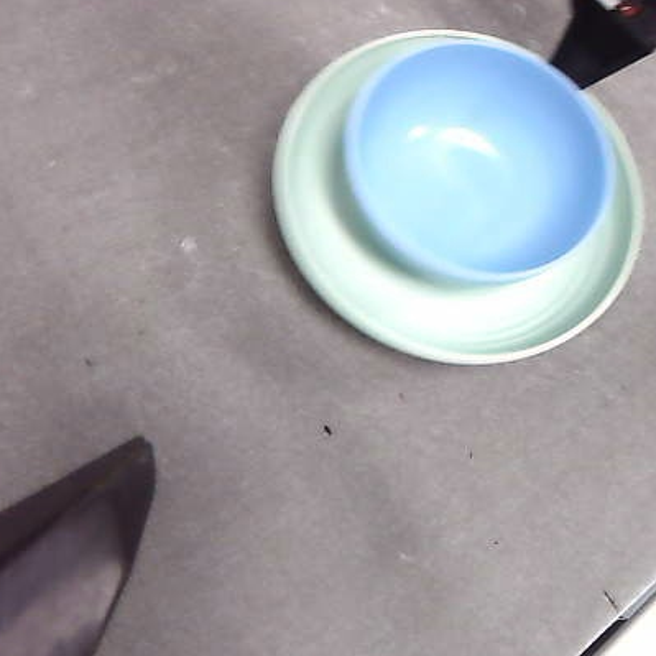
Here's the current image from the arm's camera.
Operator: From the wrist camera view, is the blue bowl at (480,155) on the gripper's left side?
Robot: No
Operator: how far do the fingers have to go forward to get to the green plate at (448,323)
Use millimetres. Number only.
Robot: 262
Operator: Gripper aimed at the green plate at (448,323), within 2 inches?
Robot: No
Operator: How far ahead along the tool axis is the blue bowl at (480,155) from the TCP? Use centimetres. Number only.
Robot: 36
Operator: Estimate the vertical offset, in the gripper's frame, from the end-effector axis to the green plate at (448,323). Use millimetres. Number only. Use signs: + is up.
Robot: -94
